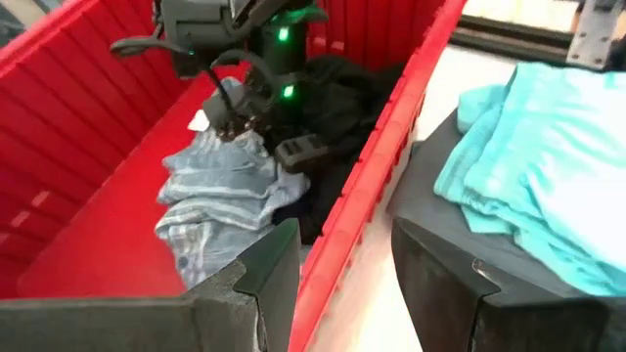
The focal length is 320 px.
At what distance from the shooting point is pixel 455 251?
79 mm

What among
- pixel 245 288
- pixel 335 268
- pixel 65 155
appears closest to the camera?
pixel 245 288

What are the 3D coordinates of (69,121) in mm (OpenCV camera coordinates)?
(-333, -79, 424)

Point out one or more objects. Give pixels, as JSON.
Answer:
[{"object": "mottled blue-grey shirt", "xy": [220, 196]}, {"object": "black garment", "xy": [342, 88]}]

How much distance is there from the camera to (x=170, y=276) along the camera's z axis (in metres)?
0.41

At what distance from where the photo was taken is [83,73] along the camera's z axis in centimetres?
42.0

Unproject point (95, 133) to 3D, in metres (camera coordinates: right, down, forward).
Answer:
(-0.323, -0.068, 0.459)

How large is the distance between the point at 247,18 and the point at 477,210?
306 mm

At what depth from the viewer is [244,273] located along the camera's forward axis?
0.222 ft

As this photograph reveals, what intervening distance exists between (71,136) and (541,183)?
1.890ft

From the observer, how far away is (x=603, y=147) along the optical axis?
1.037 ft

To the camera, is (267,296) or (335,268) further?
(335,268)

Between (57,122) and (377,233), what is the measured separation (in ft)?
1.46

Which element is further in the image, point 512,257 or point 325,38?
point 325,38

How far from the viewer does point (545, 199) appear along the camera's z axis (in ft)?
0.98

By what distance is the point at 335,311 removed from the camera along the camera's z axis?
38.2 cm

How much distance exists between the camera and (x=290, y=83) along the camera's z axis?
1.061 feet

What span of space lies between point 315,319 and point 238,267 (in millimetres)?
132
